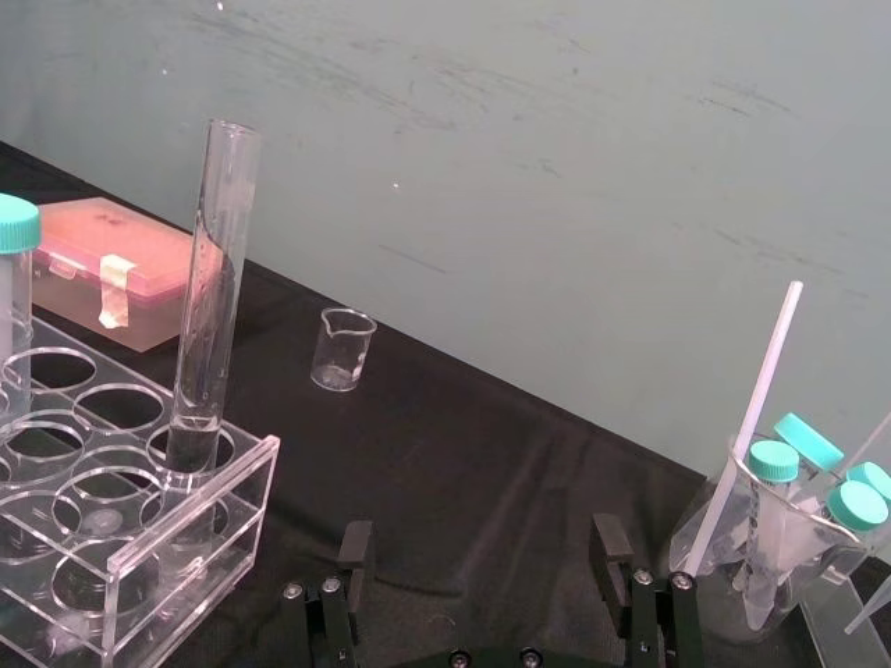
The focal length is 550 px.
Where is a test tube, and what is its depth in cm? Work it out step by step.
Position in the image: (233, 145)
Endpoints: (186, 294), (237, 301)
Size in pixels = √((237 − 186)² + (301 − 294)²) = 51 px
True size ≈ 1.8 cm
Distance from the camera = focal length × true size / size in pixels = 550 × 1.8 / 51 = 19.4 cm
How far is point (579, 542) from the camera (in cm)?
33.9
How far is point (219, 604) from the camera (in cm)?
23.3
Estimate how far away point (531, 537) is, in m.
0.329
